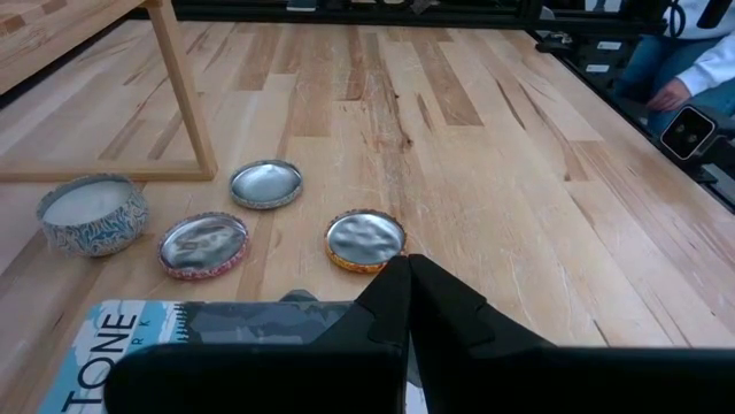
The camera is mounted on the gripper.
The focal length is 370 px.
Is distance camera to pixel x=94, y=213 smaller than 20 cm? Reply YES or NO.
NO
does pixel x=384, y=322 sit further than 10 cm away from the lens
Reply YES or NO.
NO
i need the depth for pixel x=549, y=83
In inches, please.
Approximately 20.3 in
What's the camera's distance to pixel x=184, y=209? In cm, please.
Approximately 30.4 cm
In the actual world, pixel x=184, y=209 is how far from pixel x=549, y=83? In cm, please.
Approximately 48.8 cm
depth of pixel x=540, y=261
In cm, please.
Approximately 28.1 cm
